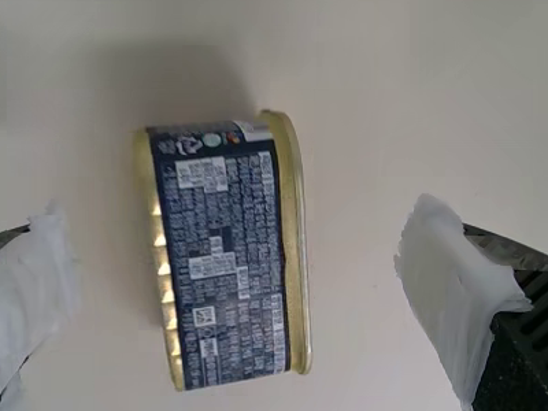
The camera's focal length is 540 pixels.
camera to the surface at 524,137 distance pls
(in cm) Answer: 27.5 cm
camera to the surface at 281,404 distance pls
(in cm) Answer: 26.7 cm
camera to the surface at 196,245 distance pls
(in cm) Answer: 17.3 cm
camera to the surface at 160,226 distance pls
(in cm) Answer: 16.9 cm
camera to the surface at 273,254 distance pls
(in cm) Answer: 18.0 cm
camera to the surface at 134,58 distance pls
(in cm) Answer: 20.2 cm
